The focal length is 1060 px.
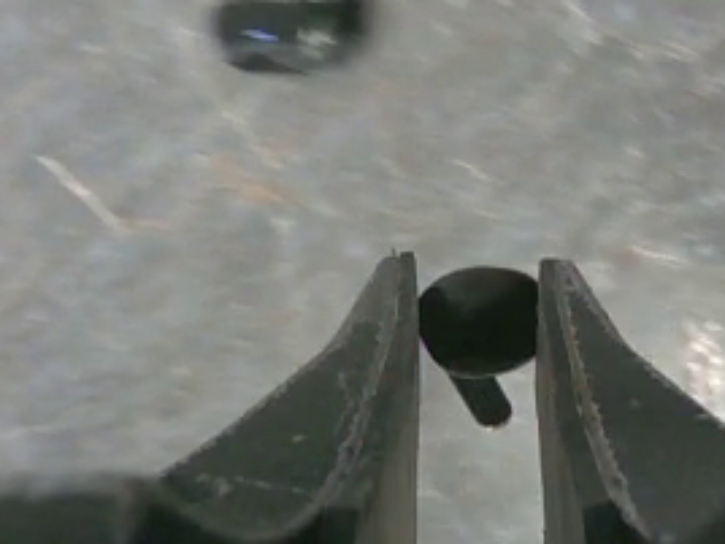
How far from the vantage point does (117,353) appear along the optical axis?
47.7 cm

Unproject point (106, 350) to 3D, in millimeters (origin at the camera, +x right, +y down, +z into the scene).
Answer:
(-109, 32, 482)

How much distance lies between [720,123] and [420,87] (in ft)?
0.376

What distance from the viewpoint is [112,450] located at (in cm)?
47.8

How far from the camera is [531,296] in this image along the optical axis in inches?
5.91

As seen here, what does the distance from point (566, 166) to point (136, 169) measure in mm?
208

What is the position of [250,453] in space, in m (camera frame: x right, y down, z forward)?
(-0.008, 0.014, 0.087)

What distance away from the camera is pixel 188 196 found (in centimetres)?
45.4

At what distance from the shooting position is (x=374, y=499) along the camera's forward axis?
0.245ft

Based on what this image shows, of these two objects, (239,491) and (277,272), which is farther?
(277,272)

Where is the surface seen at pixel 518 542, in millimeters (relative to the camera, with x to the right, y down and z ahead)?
(52, 88, 358)

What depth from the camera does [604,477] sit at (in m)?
0.077

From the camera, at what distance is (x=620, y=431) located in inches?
3.45

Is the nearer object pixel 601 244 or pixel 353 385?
pixel 353 385

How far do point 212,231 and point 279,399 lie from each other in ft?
1.152

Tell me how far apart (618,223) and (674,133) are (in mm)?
34

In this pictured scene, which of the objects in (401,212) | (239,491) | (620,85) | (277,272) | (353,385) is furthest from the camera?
(277,272)

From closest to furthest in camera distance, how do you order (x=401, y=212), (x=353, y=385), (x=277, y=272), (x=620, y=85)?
(x=353, y=385), (x=620, y=85), (x=401, y=212), (x=277, y=272)

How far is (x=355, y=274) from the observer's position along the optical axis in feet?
1.313

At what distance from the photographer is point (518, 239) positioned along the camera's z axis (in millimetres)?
358

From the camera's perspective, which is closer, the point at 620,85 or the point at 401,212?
the point at 620,85

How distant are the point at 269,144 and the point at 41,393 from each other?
169 millimetres
